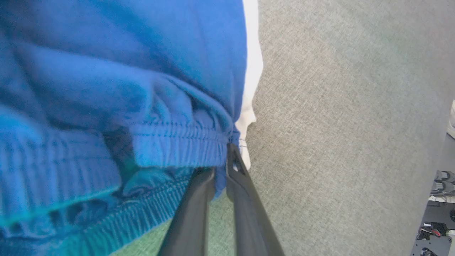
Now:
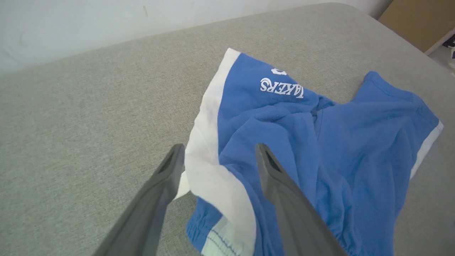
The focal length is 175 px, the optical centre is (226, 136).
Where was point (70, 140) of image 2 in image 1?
out of view
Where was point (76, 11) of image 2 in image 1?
out of view
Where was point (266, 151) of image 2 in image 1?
moved
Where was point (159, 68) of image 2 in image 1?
out of view
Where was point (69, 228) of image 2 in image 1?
out of view
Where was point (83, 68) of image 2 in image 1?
out of view
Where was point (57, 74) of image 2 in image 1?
out of view
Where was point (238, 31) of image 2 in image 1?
out of view
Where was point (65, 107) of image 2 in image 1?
out of view
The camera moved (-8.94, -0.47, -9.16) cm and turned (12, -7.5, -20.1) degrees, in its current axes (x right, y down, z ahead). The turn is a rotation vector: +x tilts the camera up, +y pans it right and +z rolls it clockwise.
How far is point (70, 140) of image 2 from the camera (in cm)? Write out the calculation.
Match in image 1: out of view, so can't triangulate
Estimated depth ≈ 18.3 cm
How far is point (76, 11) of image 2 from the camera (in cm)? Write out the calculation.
Match in image 1: out of view, so can't triangulate
Estimated depth ≈ 29.8 cm
